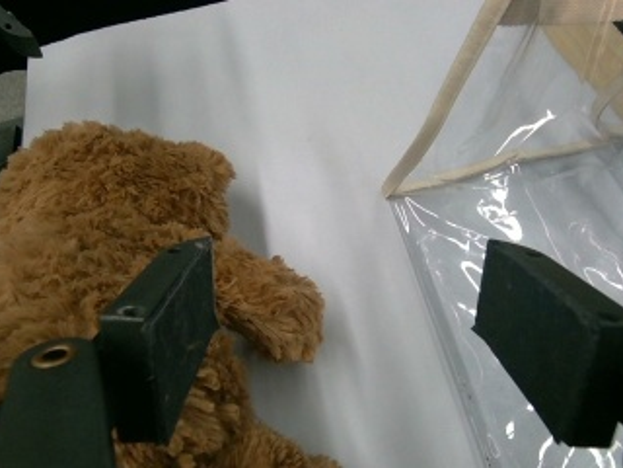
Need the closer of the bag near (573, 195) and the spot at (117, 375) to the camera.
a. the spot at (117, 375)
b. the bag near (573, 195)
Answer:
a. the spot at (117, 375)
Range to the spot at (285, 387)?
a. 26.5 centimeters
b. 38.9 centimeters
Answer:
a. 26.5 centimeters
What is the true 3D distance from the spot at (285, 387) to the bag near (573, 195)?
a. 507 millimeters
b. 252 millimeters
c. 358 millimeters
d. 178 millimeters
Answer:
b. 252 millimeters
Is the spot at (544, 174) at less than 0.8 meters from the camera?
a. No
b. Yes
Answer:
b. Yes
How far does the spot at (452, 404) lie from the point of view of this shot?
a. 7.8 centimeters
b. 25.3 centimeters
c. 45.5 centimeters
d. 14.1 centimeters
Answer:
b. 25.3 centimeters
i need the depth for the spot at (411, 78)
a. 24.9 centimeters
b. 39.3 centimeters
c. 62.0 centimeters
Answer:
b. 39.3 centimeters
